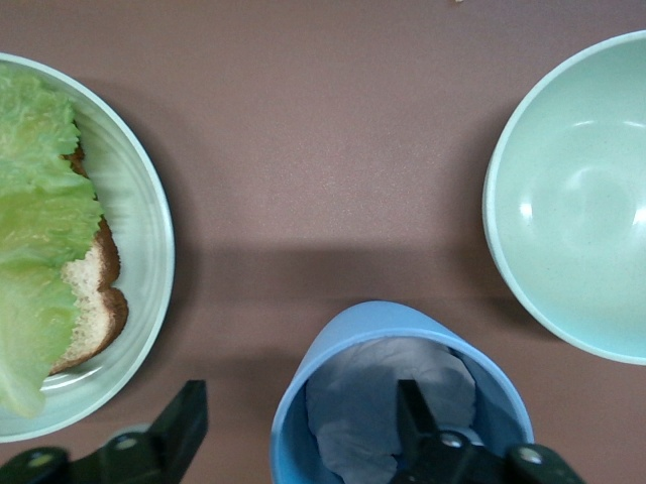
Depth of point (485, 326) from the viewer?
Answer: 215 millimeters
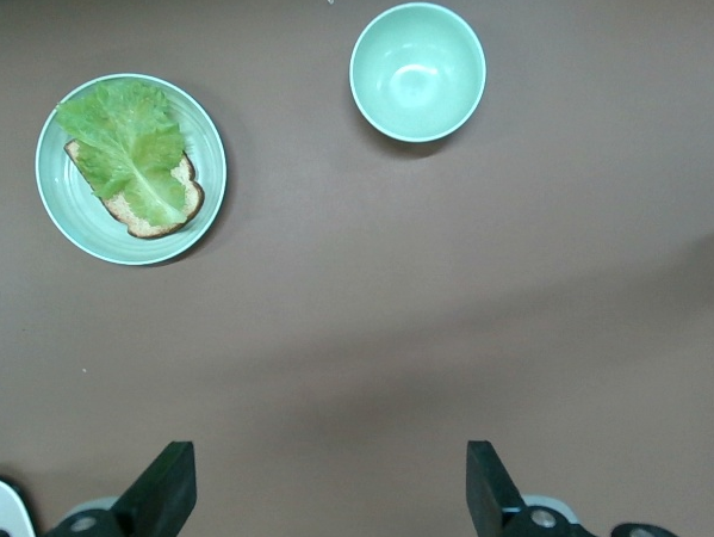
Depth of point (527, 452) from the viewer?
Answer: 533 millimeters
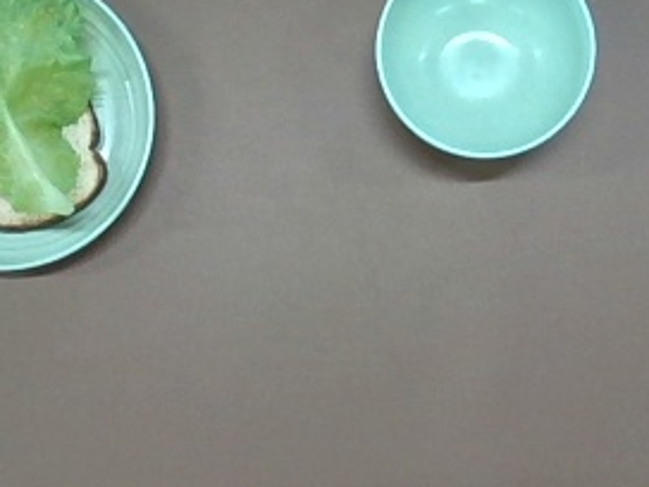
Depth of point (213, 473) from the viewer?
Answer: 613 millimeters
